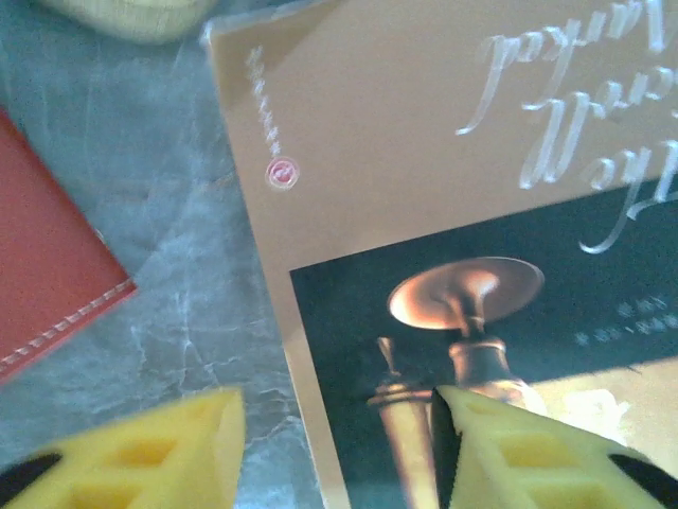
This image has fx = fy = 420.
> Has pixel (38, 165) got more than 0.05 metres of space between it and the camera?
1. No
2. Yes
2
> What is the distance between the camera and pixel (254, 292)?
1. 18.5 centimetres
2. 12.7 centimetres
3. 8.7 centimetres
2
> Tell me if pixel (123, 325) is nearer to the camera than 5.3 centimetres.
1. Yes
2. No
2
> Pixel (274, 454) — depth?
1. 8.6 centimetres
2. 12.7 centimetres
2
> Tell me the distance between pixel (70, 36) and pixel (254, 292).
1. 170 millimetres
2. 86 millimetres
2
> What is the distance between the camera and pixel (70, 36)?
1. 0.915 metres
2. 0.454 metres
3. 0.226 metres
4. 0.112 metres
4
